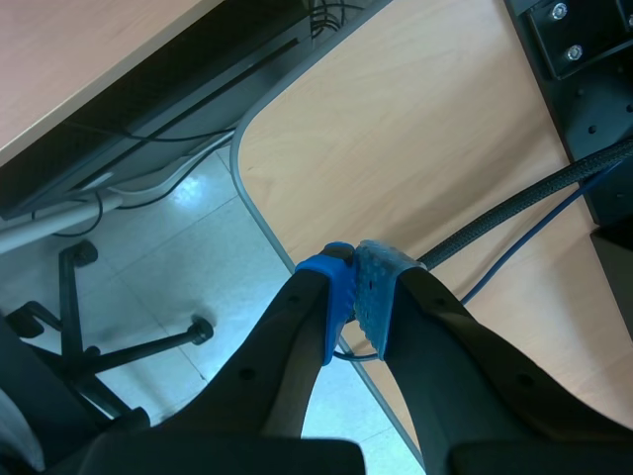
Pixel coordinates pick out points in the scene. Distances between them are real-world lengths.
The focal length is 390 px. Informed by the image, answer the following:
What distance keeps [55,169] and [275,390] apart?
1.742ft

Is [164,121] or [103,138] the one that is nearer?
[103,138]

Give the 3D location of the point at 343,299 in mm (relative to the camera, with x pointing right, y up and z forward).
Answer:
(7, -17, 119)

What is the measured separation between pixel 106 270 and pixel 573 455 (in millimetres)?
1239

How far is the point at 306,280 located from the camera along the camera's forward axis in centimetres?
10.2

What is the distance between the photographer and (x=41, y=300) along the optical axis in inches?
44.69

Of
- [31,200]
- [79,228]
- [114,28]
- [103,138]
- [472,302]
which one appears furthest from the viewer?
[79,228]

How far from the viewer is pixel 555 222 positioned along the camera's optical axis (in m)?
0.327

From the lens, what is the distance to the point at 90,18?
0.972ft

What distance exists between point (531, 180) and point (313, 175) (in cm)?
17.9

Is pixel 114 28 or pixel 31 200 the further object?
pixel 31 200

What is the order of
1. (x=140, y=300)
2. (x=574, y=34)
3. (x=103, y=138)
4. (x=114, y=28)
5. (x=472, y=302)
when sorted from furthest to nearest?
(x=140, y=300) > (x=103, y=138) > (x=472, y=302) > (x=114, y=28) > (x=574, y=34)

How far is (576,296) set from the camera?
0.347 metres

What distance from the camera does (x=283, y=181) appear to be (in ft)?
1.037

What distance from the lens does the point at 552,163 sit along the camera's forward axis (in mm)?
313

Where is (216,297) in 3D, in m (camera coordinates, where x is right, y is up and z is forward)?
(-0.299, -0.152, 1.124)

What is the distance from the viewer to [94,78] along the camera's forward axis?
0.308 meters

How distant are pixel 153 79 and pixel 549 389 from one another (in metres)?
0.463

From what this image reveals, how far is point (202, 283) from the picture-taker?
1113 mm

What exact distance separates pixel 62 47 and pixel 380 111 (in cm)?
25.4

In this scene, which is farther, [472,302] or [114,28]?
[472,302]

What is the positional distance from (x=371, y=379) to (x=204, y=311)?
861 millimetres

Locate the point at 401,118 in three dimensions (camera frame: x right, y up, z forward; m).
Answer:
(0.063, 0.099, 0.303)
